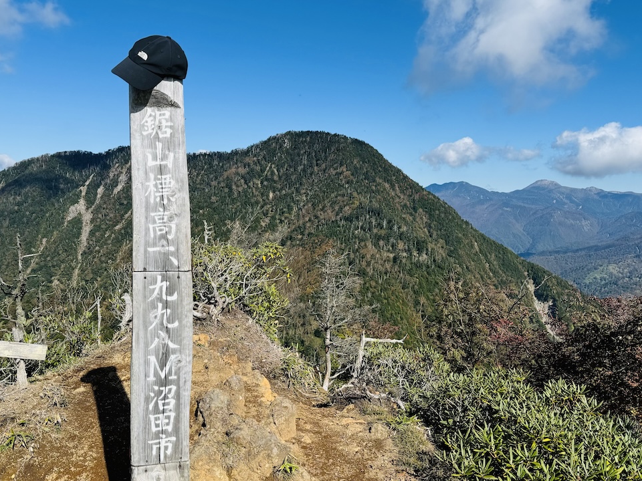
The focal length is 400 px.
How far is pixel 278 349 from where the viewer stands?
11079 millimetres

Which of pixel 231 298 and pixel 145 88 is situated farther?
pixel 231 298

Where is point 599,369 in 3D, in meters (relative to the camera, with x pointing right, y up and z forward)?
(7.07, -3.29, 10.53)

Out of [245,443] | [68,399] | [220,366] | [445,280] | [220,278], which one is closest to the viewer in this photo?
[245,443]

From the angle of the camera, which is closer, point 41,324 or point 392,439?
point 392,439

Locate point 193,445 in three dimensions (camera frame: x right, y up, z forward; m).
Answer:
(-1.66, -2.66, 5.04)

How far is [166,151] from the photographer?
300 centimetres

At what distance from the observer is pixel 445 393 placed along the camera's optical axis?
7.05m

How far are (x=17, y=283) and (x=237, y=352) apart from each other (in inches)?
253

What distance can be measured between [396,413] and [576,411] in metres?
2.78

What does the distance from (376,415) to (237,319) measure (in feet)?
19.8

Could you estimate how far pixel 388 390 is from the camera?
8602mm

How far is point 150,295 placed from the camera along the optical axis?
3.02m

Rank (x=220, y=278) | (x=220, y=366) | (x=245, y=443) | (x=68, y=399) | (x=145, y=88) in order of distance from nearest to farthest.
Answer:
(x=145, y=88) → (x=245, y=443) → (x=68, y=399) → (x=220, y=366) → (x=220, y=278)

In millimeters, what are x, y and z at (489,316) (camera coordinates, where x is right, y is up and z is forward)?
(7860, -3600, 19059)

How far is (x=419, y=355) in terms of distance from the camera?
15.8 meters

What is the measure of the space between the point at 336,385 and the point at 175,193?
1327 cm

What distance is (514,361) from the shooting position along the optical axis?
56.6 feet

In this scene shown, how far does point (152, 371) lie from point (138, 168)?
1614 mm

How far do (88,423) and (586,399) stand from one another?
7528 millimetres

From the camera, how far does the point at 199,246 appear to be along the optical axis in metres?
13.3

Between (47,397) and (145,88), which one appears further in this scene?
(47,397)

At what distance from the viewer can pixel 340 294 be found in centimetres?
2452
